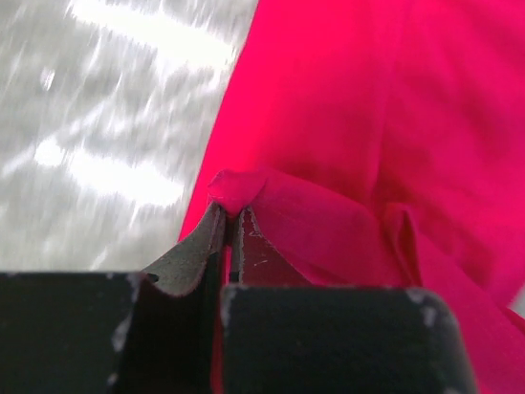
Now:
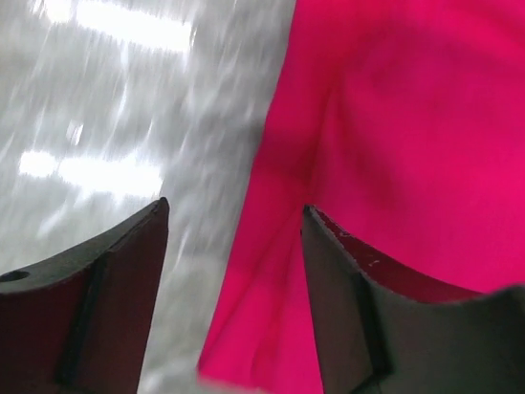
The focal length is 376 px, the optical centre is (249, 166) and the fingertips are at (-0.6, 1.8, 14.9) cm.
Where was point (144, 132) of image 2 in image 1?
[113, 86]
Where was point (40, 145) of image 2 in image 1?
[13, 88]
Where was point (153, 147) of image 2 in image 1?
[119, 102]
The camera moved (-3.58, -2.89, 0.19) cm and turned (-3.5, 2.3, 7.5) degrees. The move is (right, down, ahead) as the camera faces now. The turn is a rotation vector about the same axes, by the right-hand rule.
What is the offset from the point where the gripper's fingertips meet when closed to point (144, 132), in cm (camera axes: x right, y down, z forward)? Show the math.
In image 1: (113, 86)
Lens distortion: small
Without the rotation = (113, 86) rotated by (3.5, -2.3, -7.5) degrees = (83, 80)
Shift in x = 83 - 144 = -61 px
Pixels from centre = 83 - 249 = -166 px
Depth = (focal length * move right - pixels from centre * move ahead) / shift = (376 * (-3.58) - (-166) * 0.19) / (-61) = (-1346.08 - (-31.54)) / (-61) = -1314.54 / (-61) = 21.5 cm
Right of the camera = (x - centre x) * depth / focal length = (144 - 249) * 21.5 / 376 = -6.0 cm
Down from the camera = (y - centre y) * depth / focal length = (132 - 166) * 21.5 / 376 = -1.9 cm
From the fingertips = (right, down, depth) - fingertips = (-6.0, -1.9, 21.5) - (-0.6, 1.8, 14.9) = (-5.4, -3.7, 6.6) cm
Between the fingers? no
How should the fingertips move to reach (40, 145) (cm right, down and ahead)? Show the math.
In image 1: (13, 88)
Lens distortion: small
Without the rotation = (13, 88) rotated by (3.5, -2.3, -7.5) degrees = (-22, 95)
Shift in x = -22 - 40 = -62 px
Pixels from centre = -22 - 249 = -271 px
Depth = (focal length * move right - pixels from centre * move ahead) / shift = (376 * (-3.58) - (-271) * 0.19) / (-62) = (-1346.08 - (-51.49)) / (-62) = -1294.59 / (-62) = 20.9 cm
Right of the camera = (x - centre x) * depth / focal length = (40 - 249) * 20.9 / 376 = -11.6 cm
Down from the camera = (y - centre y) * depth / focal length = (145 - 166) * 20.9 / 376 = -1.2 cm
From the fingertips = (right, down, depth) - fingertips = (-11.6, -1.2, 20.9) - (-0.6, 1.8, 14.9) = (-11.0, -3.0, 6.0) cm
Between the fingers? no
